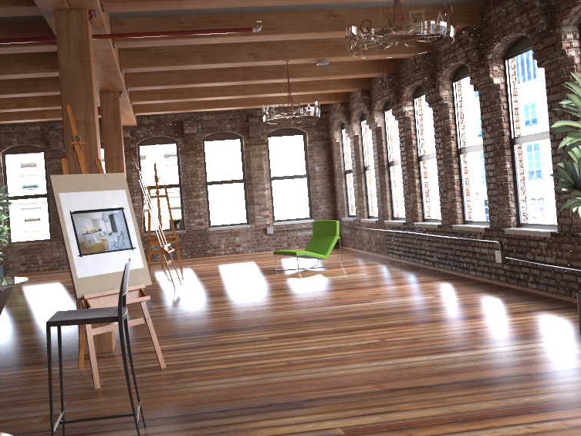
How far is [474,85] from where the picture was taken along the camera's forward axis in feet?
28.3

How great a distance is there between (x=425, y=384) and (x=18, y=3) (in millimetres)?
4621

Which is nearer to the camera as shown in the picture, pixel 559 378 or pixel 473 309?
pixel 559 378

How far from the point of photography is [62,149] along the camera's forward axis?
14691mm

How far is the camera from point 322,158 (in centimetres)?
1588

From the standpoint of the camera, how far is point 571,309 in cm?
658

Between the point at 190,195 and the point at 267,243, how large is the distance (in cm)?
206

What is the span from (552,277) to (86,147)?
4.90 metres

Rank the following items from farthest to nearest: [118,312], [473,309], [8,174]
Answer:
[8,174] > [473,309] > [118,312]

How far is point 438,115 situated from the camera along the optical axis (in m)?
9.79

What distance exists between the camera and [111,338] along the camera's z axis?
19.9 ft

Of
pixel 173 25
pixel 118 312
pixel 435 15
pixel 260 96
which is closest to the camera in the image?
pixel 118 312

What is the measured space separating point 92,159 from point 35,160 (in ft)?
31.8

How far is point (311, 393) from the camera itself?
4422 millimetres

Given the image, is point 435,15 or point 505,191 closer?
point 435,15

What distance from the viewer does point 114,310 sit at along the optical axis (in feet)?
12.3

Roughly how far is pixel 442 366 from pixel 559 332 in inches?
53.2

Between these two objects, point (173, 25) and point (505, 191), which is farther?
point (505, 191)

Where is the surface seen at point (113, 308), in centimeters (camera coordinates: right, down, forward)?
(-100, 51, 383)

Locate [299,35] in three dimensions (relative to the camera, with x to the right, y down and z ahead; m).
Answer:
(0.11, -2.13, 7.90)

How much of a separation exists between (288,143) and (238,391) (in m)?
11.7

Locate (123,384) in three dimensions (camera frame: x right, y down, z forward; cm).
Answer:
(-121, 120, 493)

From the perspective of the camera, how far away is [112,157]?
10.3 m
